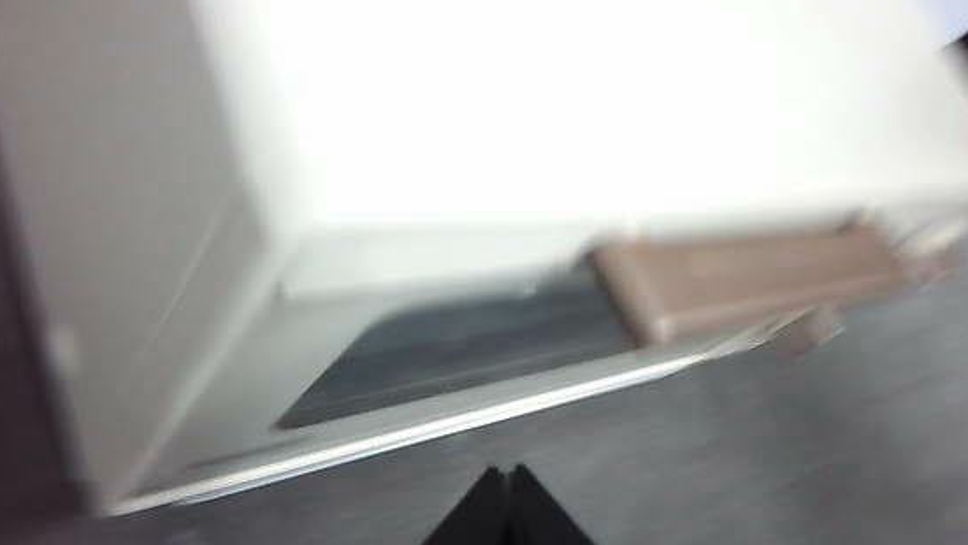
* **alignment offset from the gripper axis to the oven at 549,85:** 0.3 in to the right, 2.1 in up
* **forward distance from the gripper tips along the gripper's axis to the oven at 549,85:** 2.8 in
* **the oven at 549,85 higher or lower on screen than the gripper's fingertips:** higher
